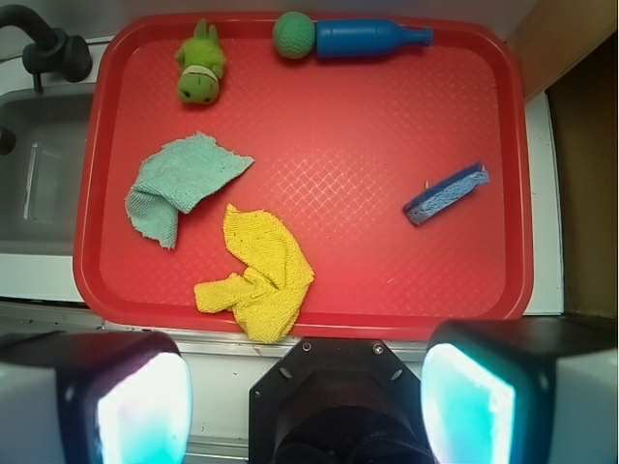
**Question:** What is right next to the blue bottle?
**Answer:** A green ball

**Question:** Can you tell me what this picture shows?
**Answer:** A red tray beside a sink holds a green plush toy, a green ball, a blue bottle, two cloths and a small blue object, with part of a gripper visible at the bottom.

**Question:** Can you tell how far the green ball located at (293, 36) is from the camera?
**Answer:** The green ball located at (293, 36) is at a depth of 27.6 cm.

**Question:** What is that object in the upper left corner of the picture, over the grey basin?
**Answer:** It's a dark faucet.

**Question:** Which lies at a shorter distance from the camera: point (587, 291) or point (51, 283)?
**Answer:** Of point (51, 283) and point (587, 291), the one nearer the lens is point (587, 291).

